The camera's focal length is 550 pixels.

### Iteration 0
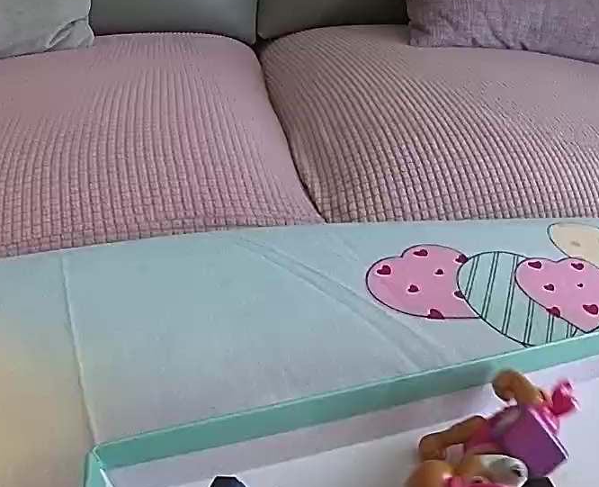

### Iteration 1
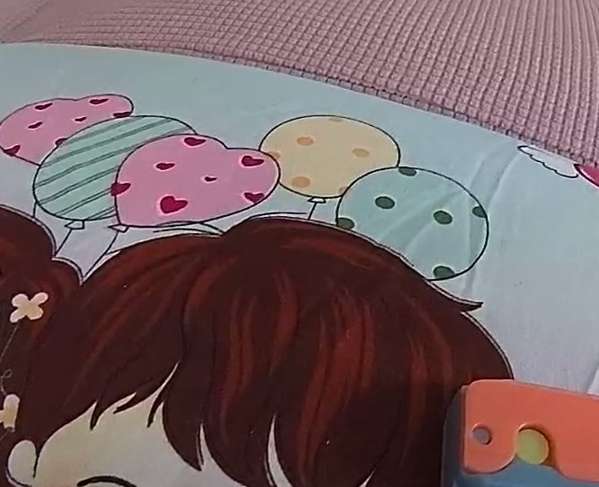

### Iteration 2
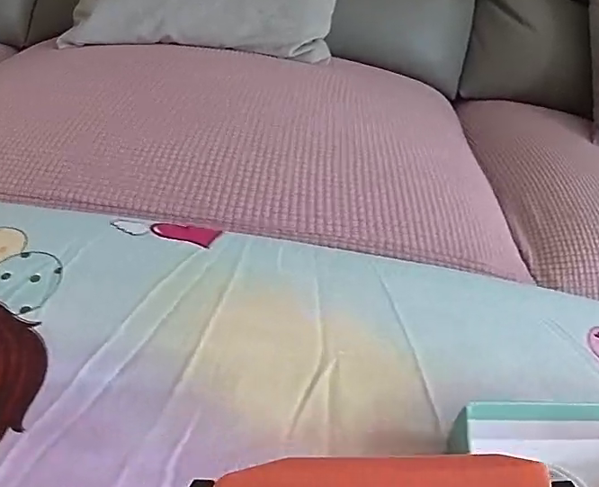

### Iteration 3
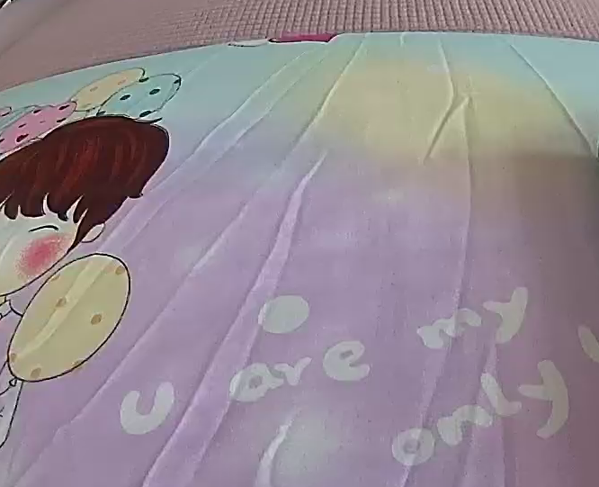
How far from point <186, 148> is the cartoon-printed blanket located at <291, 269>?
115 millimeters
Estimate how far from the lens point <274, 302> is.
208 millimeters
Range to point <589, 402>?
153 millimeters
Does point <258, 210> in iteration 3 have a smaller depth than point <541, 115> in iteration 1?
yes
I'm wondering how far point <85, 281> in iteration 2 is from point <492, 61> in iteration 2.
797 millimeters
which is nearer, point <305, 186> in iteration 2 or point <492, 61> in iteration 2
point <305, 186> in iteration 2
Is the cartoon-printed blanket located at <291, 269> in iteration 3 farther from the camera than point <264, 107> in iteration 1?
no
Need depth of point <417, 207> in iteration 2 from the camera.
493 millimeters
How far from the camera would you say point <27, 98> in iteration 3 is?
417 millimeters
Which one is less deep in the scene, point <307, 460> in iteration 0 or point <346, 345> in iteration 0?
point <307, 460> in iteration 0
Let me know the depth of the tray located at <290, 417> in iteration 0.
178 millimeters
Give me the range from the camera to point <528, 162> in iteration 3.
242 millimeters
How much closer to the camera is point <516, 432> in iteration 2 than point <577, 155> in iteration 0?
173 millimeters
